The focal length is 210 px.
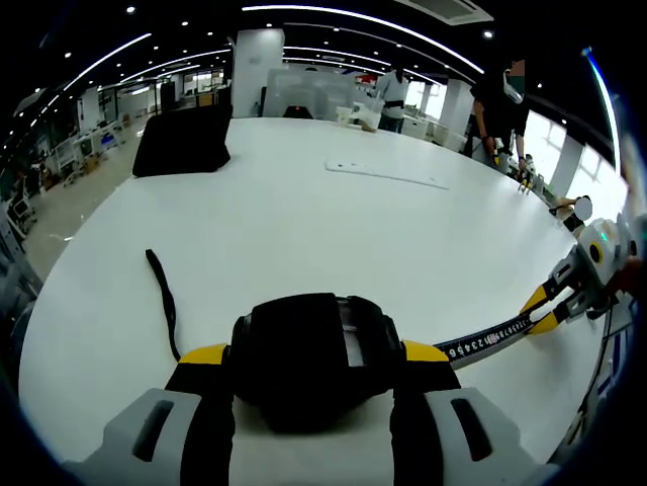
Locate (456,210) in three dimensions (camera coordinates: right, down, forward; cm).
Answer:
(29.5, -7.8, 38.3)

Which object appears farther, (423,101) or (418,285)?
(423,101)

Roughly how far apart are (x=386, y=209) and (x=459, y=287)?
16.9 centimetres

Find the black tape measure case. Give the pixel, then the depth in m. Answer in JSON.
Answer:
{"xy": [314, 355], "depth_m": 0.073}

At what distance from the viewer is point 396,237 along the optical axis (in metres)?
0.277

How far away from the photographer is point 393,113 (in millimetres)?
2229

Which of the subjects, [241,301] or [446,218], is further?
[446,218]

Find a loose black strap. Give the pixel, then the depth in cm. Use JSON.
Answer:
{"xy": [168, 302], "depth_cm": 15.7}

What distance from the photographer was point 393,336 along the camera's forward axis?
0.088 meters

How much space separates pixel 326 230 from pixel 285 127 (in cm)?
63.6

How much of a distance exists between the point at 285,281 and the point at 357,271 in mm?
76

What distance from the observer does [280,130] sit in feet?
2.174

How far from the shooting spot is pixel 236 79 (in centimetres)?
329.5

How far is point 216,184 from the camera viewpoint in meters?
0.332

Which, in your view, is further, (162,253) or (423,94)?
(423,94)

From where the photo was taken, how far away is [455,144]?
4077mm

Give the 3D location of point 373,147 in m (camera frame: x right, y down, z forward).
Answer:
(0.181, -0.324, 0.627)

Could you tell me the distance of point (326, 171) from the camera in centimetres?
41.2

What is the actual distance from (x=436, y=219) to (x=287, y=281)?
0.932 ft
